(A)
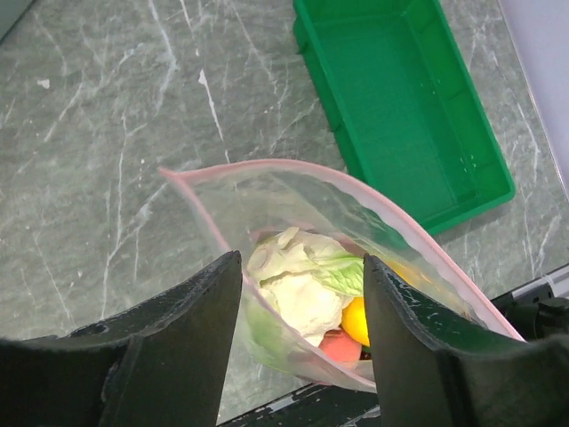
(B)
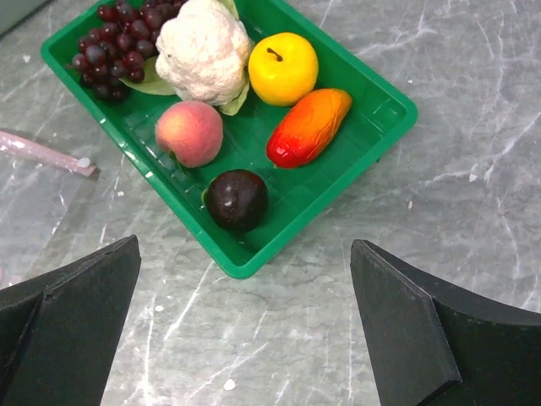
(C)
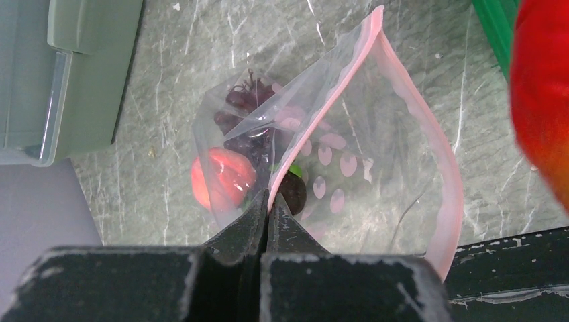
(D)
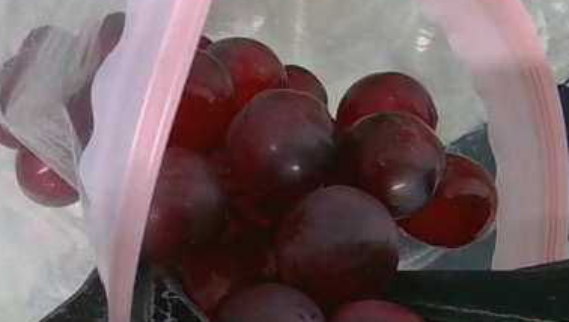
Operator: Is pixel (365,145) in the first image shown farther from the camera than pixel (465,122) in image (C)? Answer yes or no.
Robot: Yes
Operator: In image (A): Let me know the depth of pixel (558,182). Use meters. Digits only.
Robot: 0.680
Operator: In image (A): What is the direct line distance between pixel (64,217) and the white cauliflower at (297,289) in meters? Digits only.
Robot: 0.290
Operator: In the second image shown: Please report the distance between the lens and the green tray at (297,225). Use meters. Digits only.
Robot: 0.340
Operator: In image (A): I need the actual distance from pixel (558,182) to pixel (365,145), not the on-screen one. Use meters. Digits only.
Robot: 0.417
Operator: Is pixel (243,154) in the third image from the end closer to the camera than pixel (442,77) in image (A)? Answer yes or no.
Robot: Yes
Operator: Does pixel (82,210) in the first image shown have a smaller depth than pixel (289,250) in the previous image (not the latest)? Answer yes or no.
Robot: No
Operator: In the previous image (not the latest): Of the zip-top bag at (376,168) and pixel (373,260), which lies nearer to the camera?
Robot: pixel (373,260)
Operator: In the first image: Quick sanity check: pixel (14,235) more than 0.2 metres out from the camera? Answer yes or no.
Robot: Yes
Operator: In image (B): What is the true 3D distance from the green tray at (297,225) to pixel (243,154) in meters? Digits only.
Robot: 0.129
